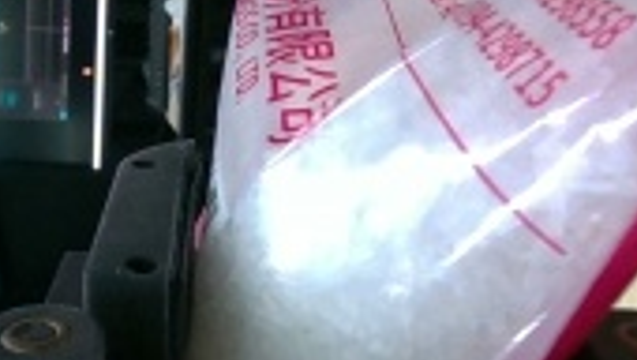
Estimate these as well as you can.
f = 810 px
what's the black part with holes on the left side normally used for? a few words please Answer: gripping things
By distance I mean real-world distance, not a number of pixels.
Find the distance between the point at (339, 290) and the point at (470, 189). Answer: 1.6 cm
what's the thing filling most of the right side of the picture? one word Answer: bag
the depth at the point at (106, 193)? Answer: 177.5 cm
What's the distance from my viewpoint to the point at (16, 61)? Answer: 170.0 cm
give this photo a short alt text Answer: shiny clear plastic bag with red print
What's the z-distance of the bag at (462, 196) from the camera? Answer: 7.4 cm
